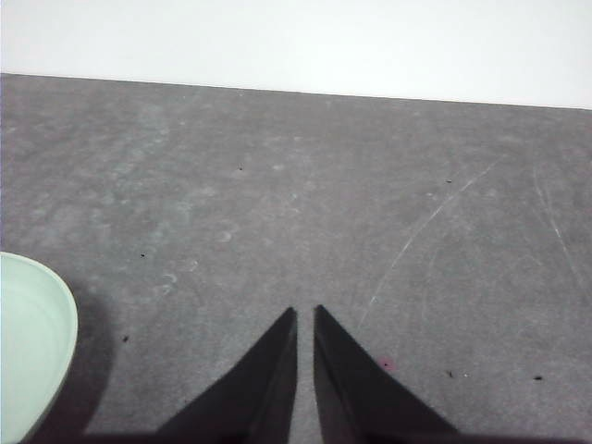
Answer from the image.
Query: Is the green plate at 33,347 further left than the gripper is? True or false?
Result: True
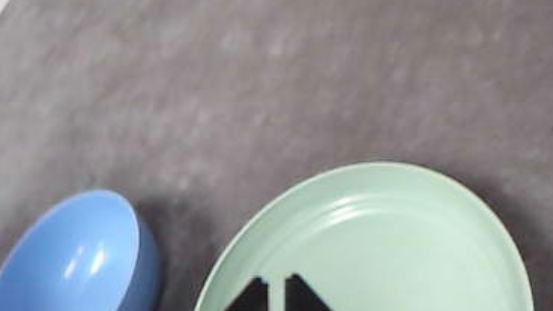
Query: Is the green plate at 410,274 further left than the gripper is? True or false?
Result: False
